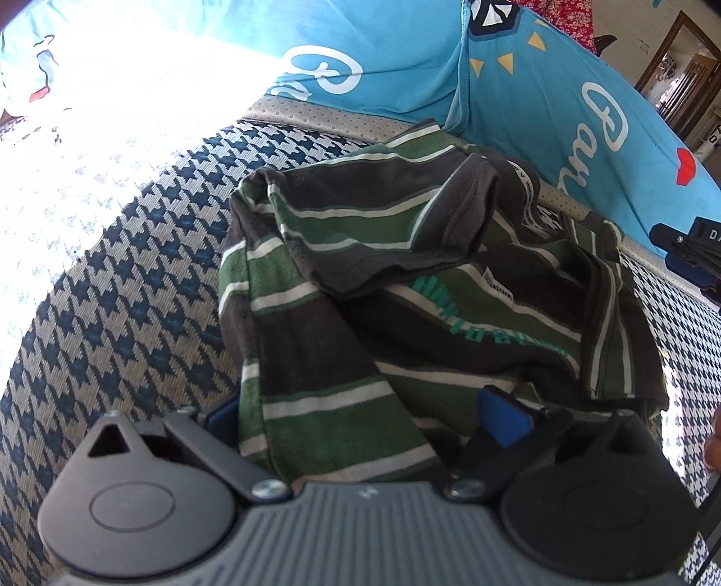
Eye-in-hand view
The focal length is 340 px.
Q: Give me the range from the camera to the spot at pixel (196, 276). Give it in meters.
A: 0.174 meters.
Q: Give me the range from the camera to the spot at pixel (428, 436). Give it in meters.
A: 0.156 meters.
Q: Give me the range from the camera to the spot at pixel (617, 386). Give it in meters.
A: 0.199 meters.
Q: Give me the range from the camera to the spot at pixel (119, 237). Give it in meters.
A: 0.170 meters.
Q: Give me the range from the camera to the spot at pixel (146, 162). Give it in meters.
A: 0.201 meters.
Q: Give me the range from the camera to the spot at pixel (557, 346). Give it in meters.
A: 0.202 meters.
